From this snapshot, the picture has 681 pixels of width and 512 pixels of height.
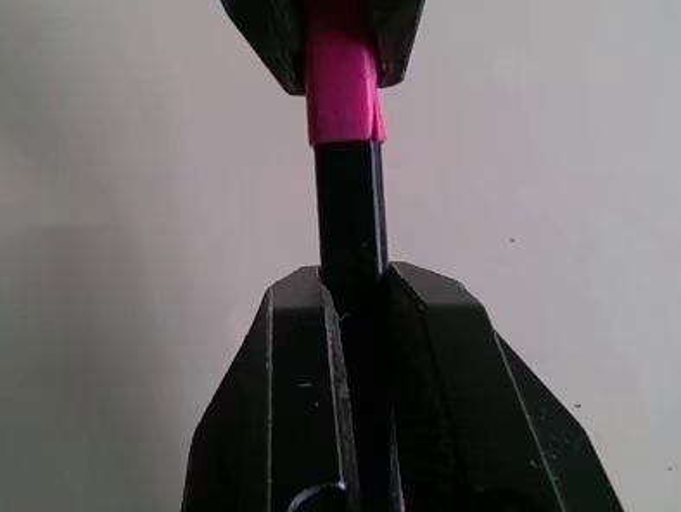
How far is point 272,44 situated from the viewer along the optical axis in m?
0.088

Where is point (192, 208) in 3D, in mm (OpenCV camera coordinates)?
(-30, -10, 136)

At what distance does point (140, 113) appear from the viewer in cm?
13.9

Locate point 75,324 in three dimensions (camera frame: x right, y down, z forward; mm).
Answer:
(-50, 13, 124)

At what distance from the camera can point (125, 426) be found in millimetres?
119

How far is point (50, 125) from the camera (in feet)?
0.443

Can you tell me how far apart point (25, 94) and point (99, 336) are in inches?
2.15

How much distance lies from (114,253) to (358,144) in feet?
0.202

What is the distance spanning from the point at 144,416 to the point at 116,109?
0.208ft

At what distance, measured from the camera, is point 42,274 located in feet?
0.413

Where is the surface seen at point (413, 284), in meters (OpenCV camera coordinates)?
(0.009, 0.004, 0.087)

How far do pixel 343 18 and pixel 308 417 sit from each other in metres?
0.055

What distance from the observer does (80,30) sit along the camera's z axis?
14.1 centimetres

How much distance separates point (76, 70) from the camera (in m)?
0.139

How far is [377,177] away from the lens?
0.094m

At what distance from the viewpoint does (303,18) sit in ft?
0.302
